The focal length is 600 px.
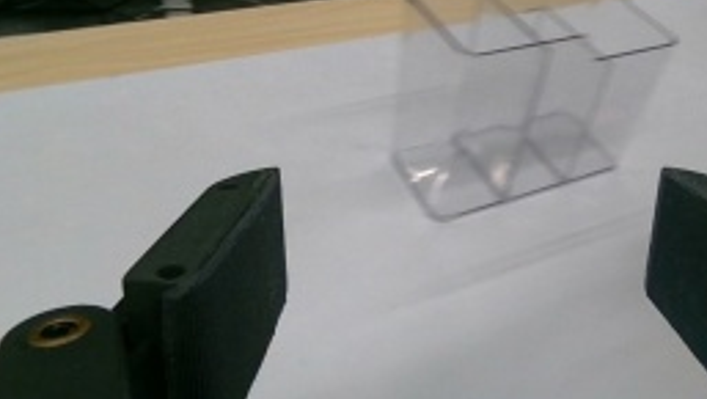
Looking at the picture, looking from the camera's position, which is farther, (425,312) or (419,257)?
(419,257)

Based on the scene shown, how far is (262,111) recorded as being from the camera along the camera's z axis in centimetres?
37.1

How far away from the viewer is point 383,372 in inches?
9.89

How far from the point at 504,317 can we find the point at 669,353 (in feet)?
0.254

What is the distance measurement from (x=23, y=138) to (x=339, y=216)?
7.05 inches

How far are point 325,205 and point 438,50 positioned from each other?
103mm

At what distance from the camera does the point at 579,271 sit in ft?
0.948

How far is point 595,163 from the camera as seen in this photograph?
33.1cm

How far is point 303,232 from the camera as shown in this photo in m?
0.304

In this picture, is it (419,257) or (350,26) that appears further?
(350,26)

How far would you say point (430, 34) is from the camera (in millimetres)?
260

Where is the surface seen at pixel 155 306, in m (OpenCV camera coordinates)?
(-0.022, 0.012, 0.072)

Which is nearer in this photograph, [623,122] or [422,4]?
[422,4]

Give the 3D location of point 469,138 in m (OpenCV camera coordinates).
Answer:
(0.054, -0.028, 0.275)

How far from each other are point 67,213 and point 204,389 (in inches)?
10.50

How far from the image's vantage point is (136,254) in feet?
0.964

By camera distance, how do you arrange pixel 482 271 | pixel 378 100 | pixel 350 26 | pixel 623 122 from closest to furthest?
pixel 482 271, pixel 623 122, pixel 378 100, pixel 350 26

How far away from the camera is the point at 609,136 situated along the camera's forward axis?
31.6 cm

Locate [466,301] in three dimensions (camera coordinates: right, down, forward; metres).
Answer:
(0.053, 0.048, 0.276)

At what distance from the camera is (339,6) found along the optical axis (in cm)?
50.3

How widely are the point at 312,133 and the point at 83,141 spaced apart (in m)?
0.123

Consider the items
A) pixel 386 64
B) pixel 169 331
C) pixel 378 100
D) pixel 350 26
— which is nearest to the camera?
pixel 169 331

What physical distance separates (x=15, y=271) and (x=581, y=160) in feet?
0.937
